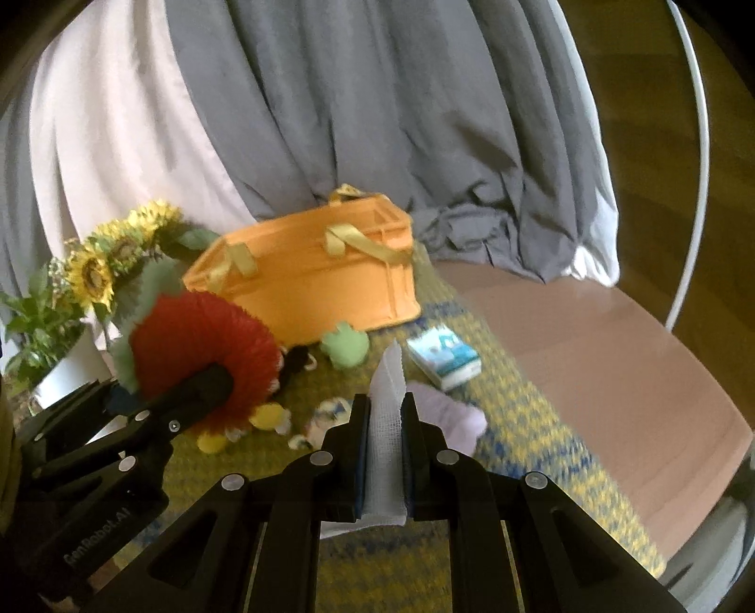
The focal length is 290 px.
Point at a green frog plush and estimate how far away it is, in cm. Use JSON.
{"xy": [347, 346], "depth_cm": 33.1}
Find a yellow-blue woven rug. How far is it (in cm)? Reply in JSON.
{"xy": [519, 424], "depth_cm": 23.9}
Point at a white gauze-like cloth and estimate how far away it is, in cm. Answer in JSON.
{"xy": [387, 424], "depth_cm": 9.9}
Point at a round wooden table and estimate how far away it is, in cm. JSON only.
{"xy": [613, 353], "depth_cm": 28.8}
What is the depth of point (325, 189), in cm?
47.4
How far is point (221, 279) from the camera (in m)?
0.29
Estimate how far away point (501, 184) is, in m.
0.47
